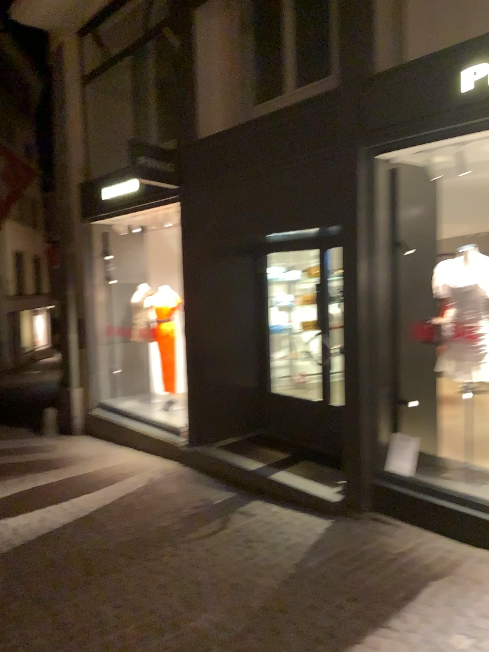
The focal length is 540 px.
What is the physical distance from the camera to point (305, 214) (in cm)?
473

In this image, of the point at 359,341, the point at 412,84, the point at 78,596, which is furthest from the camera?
the point at 359,341

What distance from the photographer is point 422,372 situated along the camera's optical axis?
4.40 metres

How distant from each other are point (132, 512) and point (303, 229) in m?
2.85

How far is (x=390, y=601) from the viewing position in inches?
117

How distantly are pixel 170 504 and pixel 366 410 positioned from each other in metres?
1.89

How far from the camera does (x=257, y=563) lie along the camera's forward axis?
3584 millimetres

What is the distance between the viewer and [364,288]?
4.15 m

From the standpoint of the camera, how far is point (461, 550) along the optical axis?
3.51 meters

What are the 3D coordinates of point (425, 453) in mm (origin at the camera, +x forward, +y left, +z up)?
(4262, -1426, -1054)

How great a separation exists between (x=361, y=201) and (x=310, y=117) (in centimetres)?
94

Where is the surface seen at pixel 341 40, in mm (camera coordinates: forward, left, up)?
(4176, -751, 2136)

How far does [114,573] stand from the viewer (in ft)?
11.8

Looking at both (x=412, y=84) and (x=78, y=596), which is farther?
(x=412, y=84)

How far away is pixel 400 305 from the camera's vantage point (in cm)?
441

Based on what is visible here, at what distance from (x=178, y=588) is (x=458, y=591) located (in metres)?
1.63

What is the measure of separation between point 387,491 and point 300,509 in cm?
70

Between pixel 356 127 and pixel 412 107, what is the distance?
1.65 ft

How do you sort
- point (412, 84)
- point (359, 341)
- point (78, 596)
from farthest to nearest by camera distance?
point (359, 341) → point (412, 84) → point (78, 596)

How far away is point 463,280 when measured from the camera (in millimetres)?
3924

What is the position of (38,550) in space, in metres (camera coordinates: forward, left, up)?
(4.03, 1.52, -1.72)

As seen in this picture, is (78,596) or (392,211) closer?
(78,596)
